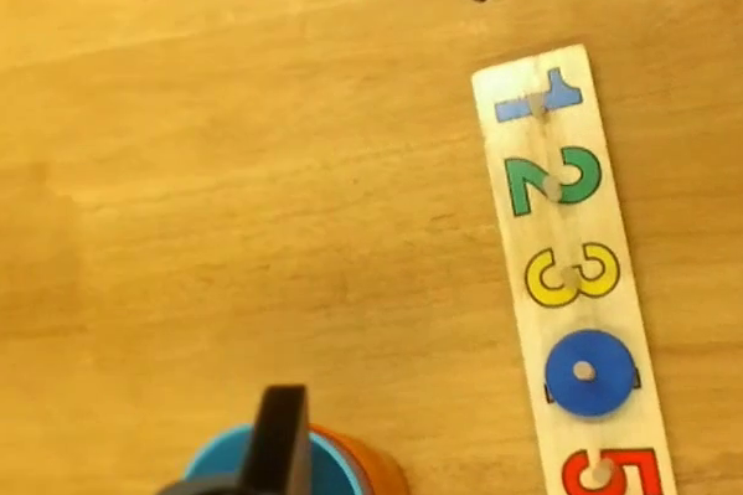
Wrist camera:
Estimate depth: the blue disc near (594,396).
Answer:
39cm
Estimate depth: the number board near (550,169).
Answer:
42cm
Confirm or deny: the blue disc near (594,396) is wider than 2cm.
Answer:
Yes
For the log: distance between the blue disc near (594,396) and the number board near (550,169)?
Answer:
11cm
